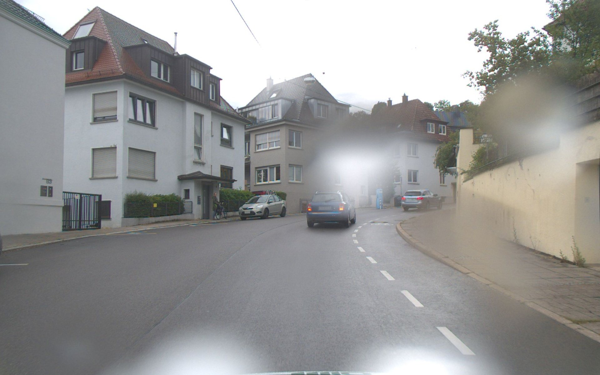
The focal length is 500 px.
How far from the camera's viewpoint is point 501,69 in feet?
48.4

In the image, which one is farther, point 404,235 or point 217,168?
point 217,168

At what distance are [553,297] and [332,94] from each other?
47527mm

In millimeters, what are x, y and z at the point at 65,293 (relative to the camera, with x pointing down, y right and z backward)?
(1558, -3580, -7555)

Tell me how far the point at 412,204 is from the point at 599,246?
25.0 metres

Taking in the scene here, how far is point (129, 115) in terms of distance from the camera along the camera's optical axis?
28.4 m

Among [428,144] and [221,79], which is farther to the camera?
[428,144]

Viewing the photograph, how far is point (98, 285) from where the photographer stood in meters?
8.24

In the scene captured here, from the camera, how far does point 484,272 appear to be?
926cm

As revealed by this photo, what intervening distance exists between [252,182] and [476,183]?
1315 inches

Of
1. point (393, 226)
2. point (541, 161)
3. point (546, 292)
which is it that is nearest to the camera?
point (546, 292)

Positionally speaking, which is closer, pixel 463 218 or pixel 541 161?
pixel 541 161

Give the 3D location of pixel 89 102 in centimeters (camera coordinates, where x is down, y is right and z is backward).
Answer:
(-450, -1238, -2895)

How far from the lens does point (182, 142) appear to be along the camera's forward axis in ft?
107

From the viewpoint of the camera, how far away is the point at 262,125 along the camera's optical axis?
47.4m

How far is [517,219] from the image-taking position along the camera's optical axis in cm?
1301

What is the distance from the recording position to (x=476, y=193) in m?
16.9

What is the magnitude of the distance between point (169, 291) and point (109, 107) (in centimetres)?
2354

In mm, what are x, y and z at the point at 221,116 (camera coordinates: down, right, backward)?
(-4763, -6176, -37163)

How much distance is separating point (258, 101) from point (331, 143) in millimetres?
11353

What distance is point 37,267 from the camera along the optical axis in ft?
34.4

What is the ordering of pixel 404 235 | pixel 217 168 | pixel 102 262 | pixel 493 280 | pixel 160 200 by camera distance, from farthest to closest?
1. pixel 217 168
2. pixel 160 200
3. pixel 404 235
4. pixel 102 262
5. pixel 493 280

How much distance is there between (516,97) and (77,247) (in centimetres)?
1278
